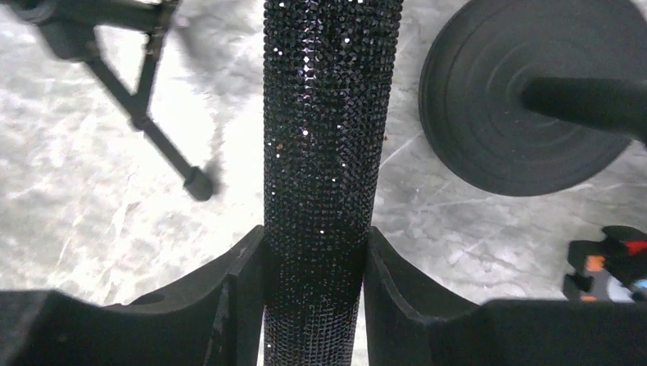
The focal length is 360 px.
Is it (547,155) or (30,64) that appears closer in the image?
(547,155)

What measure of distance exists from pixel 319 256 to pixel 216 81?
142 millimetres

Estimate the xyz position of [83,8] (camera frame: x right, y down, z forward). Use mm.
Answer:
(-89, -64, 132)

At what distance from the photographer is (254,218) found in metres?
0.232

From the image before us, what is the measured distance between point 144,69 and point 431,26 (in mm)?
146

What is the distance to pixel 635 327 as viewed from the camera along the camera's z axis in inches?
1.20

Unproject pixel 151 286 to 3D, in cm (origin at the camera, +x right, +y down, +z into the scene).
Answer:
(-12.7, 7.6, 26.3)

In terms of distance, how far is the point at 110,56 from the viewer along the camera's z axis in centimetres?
21.7

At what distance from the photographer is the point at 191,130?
0.222 m

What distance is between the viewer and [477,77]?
0.573ft

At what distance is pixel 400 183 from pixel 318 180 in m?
0.116

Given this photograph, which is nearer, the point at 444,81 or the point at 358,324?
the point at 444,81

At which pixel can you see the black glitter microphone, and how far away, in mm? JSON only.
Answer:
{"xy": [329, 115], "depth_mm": 96}

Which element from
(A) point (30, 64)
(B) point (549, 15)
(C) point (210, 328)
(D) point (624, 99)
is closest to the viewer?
(C) point (210, 328)

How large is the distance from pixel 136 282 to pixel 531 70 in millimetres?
287

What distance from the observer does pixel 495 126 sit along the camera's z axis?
179 millimetres

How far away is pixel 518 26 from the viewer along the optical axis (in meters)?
0.165

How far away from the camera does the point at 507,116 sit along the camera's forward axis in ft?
0.578
